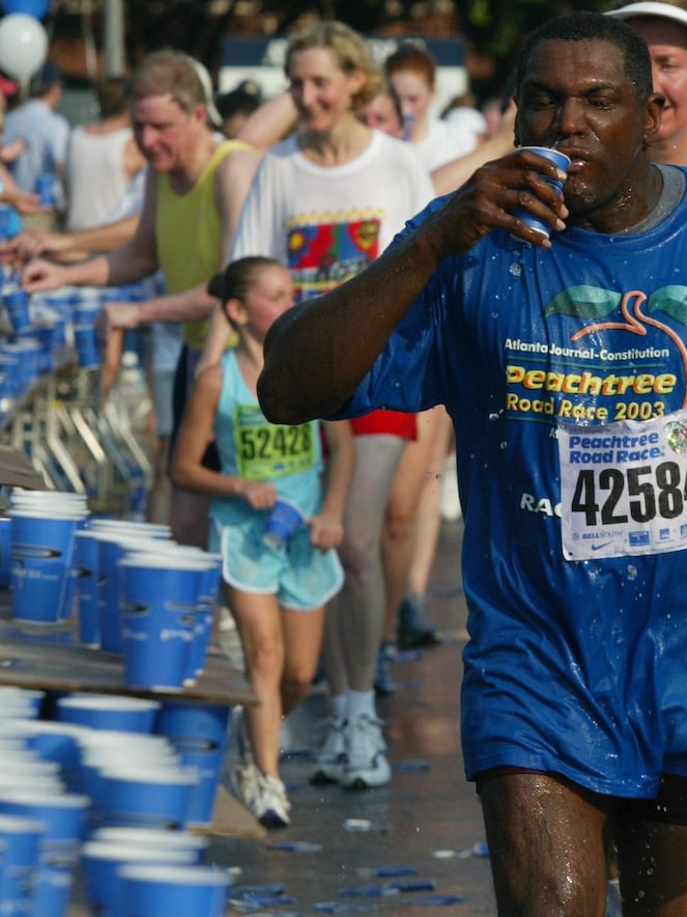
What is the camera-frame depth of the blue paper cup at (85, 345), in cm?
2501.6
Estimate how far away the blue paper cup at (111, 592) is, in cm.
923.4
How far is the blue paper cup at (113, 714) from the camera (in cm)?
803.1
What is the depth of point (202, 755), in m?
8.617
